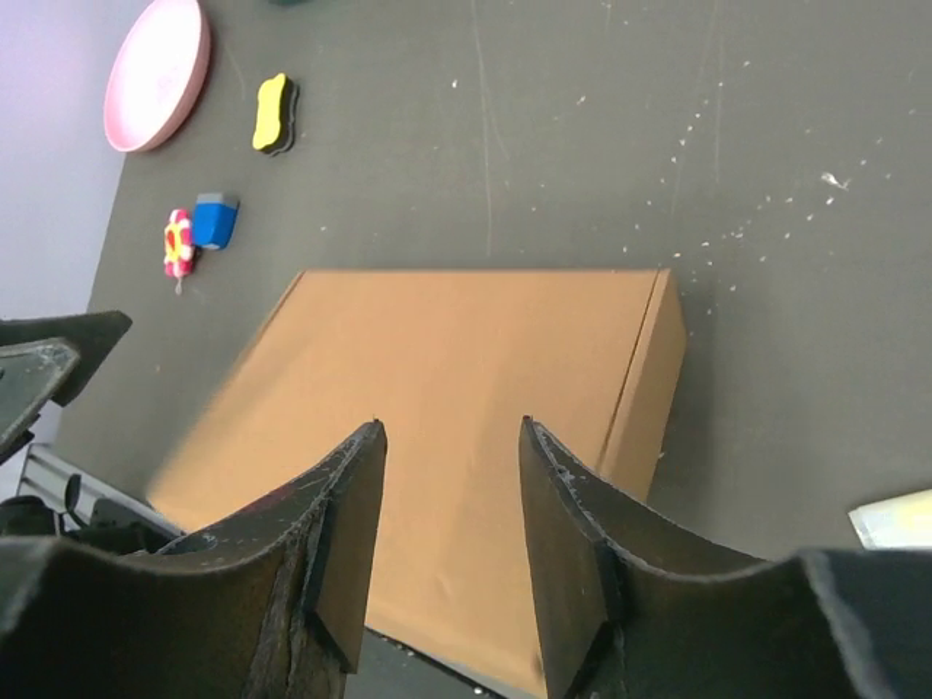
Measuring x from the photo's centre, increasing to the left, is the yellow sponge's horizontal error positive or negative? positive
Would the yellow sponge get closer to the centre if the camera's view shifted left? yes
